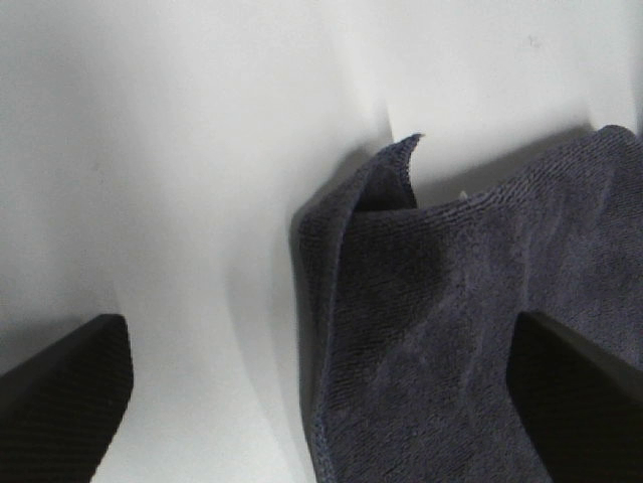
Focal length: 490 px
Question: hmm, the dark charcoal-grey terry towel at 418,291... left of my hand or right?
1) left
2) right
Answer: 2

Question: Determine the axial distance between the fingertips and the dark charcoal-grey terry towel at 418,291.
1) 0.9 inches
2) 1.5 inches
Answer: 2

